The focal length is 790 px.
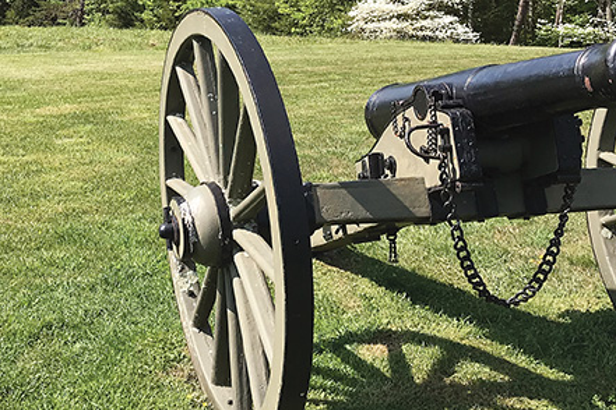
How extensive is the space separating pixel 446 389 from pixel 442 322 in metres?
0.72

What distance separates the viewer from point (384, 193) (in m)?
2.80

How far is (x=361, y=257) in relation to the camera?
5207mm

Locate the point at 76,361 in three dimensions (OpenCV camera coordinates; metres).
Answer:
(-1.07, 0.72, 3.64)

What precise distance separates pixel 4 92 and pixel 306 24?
21.0 m

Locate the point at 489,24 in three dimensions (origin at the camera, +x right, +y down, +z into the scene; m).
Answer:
(7.47, -7.53, 32.94)

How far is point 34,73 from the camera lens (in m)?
15.6

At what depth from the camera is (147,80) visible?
14.5 metres

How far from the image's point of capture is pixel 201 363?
3290 millimetres

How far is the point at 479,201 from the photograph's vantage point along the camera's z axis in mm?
2959

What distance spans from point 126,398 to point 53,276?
1589 millimetres

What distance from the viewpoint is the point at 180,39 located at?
3.23 m

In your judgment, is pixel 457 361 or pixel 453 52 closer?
pixel 457 361

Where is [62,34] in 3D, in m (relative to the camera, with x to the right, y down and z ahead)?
(-7.94, -5.50, 24.37)

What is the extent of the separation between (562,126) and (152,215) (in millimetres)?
3781

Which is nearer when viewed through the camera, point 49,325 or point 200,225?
point 200,225

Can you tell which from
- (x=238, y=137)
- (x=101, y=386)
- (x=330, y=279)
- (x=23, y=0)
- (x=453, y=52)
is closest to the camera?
(x=238, y=137)

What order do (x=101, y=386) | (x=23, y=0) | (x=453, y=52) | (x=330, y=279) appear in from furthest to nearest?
(x=23, y=0) > (x=453, y=52) > (x=330, y=279) > (x=101, y=386)

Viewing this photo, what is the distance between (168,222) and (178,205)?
0.10 m

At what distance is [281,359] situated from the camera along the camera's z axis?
90.6 inches

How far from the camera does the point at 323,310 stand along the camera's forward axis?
4.34 m

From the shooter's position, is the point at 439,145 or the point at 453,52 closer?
the point at 439,145

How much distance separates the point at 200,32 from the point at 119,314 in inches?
73.9
